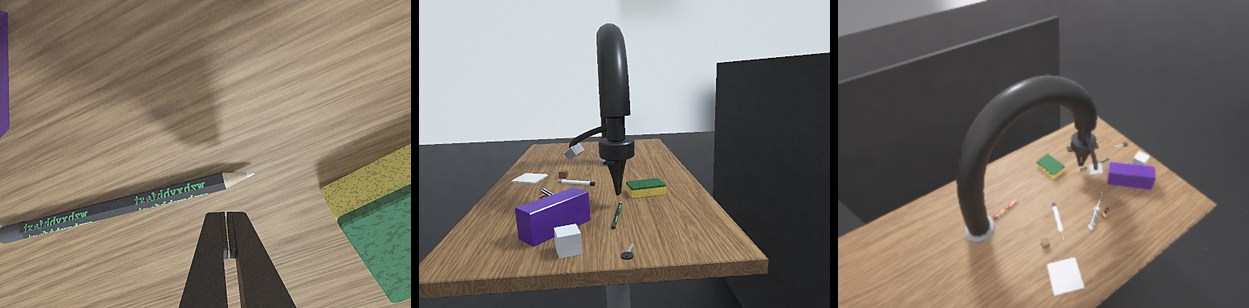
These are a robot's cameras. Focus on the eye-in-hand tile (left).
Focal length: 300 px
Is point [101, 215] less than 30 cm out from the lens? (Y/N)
Y
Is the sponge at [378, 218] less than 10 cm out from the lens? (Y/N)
N
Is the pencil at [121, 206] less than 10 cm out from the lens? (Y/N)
N
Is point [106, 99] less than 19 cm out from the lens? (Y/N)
Y
